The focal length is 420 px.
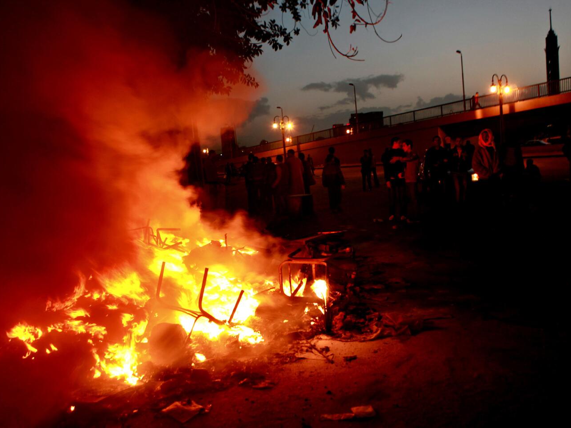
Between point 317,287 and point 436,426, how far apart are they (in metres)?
2.70

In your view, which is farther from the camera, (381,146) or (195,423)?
(381,146)

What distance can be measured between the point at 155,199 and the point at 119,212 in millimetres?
1711

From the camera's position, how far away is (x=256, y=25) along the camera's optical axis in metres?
8.76

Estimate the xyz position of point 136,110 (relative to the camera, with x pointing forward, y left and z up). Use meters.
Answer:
(6.76, 2.42, 1.68)

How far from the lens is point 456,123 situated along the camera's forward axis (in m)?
31.0

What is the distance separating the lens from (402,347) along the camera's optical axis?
12.2 ft

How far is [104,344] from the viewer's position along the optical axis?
12.5 feet

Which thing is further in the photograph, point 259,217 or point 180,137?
point 259,217

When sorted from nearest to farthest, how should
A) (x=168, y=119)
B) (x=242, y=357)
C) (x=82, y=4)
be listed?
(x=242, y=357), (x=82, y=4), (x=168, y=119)

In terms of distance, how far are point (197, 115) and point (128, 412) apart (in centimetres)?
698

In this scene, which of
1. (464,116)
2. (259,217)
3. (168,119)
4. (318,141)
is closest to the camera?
(168,119)

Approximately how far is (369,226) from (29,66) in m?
7.21

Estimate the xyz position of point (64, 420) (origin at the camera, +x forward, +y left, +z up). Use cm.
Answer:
(310, 165, -154)

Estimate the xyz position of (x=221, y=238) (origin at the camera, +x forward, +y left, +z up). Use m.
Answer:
(7.93, 1.21, -0.47)

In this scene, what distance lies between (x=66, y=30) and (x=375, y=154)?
3181 centimetres

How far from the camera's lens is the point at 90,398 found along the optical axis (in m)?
3.23

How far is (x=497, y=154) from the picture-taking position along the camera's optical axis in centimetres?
866

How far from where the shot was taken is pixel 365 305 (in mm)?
4914

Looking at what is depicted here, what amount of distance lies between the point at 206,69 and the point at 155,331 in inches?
254

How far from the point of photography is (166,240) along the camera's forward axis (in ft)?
22.3

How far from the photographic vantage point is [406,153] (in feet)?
30.3

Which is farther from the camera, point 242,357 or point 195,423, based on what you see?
point 242,357
